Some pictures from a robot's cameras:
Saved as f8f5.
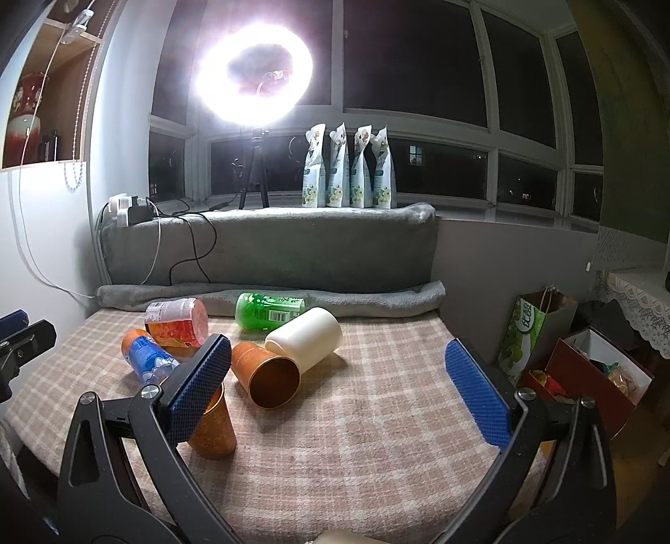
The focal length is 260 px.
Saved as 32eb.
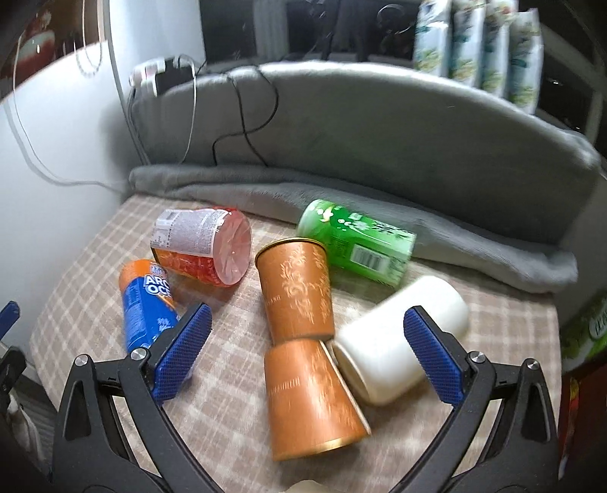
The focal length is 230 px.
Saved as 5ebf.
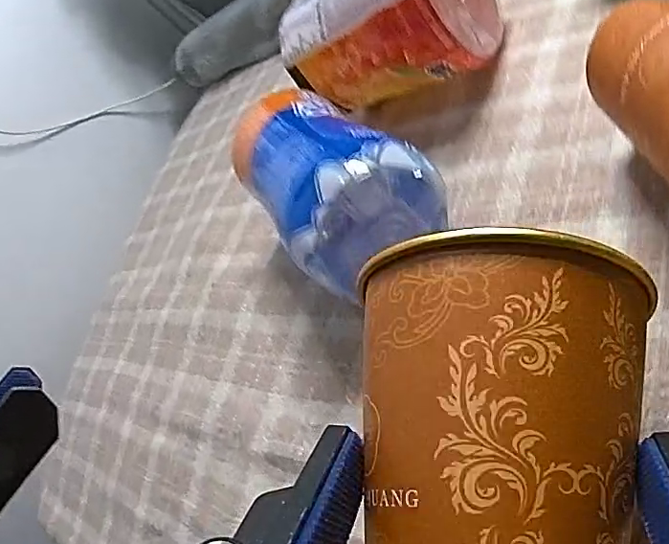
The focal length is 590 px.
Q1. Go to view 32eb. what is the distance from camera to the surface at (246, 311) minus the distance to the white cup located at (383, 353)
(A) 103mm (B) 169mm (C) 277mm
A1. A

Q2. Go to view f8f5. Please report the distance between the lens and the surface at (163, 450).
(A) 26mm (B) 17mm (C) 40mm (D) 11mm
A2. C

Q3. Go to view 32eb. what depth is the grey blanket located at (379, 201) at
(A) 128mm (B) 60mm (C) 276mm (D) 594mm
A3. C

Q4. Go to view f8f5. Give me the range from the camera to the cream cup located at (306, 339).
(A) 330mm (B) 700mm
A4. A

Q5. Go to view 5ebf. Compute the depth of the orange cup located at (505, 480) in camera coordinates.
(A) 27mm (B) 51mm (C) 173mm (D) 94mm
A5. D

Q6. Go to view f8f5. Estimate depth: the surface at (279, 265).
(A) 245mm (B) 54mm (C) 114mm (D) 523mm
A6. D

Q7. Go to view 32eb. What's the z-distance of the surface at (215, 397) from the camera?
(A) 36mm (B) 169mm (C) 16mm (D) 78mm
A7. B

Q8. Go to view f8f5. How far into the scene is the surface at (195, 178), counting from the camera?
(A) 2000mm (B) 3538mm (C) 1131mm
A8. C

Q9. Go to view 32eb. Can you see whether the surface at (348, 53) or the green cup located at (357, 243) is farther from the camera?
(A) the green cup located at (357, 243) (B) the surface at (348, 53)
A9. B

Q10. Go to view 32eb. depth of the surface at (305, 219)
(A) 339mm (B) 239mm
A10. B

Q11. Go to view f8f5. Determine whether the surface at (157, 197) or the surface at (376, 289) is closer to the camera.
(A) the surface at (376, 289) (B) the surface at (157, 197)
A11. A

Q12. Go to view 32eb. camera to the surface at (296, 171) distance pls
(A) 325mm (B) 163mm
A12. A

